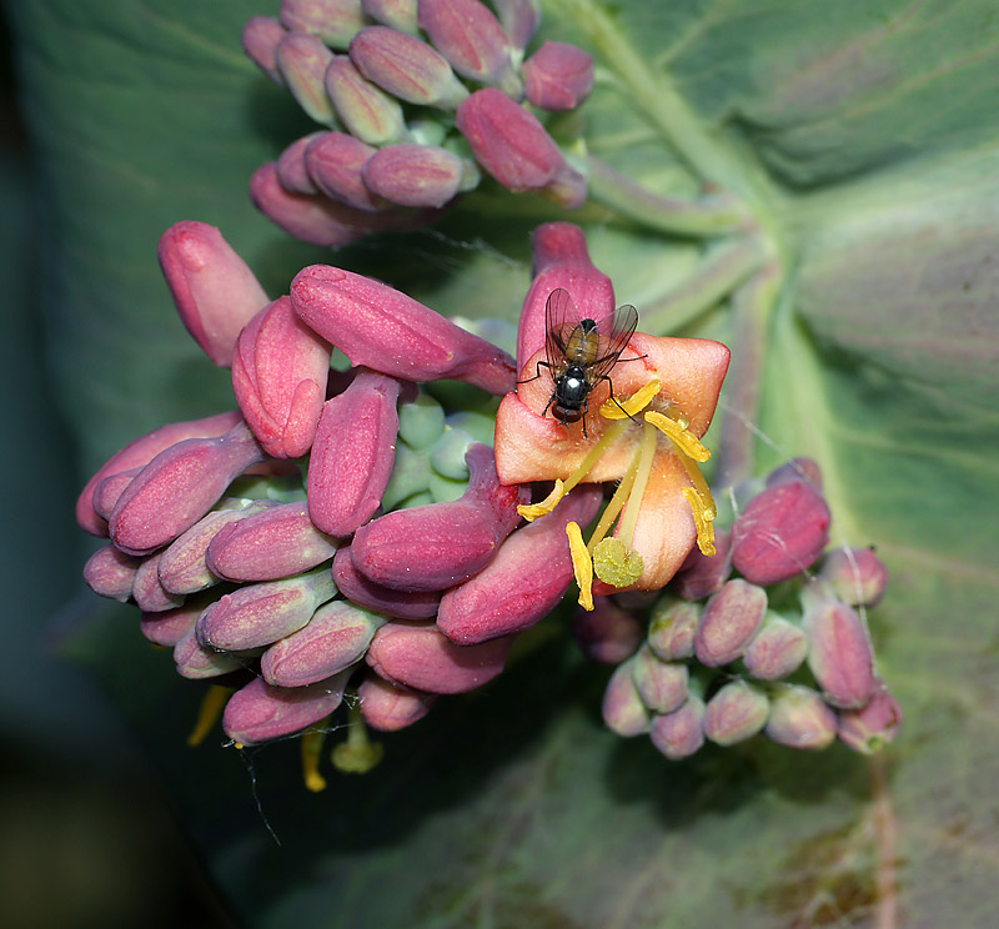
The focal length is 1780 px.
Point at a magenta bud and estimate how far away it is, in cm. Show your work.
Pixel: (396, 332)
Edges: (291, 285), (513, 385)
Size in pixels = √((513 − 291)² + (385 − 285)²) = 243 px
Actual size ≈ 1.3 cm
Distance = focal length × actual size ÷ size in pixels = 1780 × 1.3 ÷ 243 = 9.5 cm
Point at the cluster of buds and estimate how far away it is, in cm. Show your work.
Pixel: (753, 637)
Edges: (603, 712), (883, 570)
Size in pixels = √((883 − 603)² + (712 − 570)²) = 314 px
Actual size ≈ 1.9 cm
Distance = focal length × actual size ÷ size in pixels = 1780 × 1.9 ÷ 314 = 10.8 cm
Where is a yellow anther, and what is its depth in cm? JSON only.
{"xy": [581, 565], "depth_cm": 9.4}
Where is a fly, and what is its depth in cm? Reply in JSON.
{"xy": [580, 353], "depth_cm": 9.6}
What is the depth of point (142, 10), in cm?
13.1
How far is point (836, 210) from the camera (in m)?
0.13
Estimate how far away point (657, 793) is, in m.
0.14
